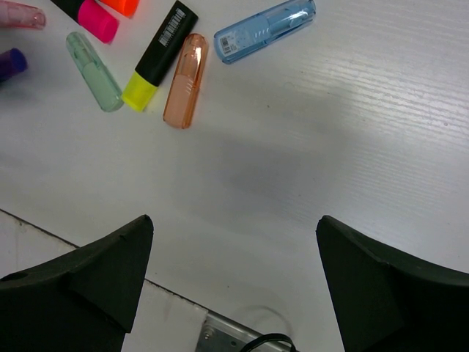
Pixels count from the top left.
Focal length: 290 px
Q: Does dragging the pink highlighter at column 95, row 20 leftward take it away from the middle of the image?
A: Yes.
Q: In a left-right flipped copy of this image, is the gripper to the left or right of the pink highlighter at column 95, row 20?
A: Left.
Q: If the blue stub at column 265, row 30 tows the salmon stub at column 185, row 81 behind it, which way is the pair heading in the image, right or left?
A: Right.
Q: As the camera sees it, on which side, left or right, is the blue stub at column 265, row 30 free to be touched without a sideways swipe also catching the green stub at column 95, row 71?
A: Right.
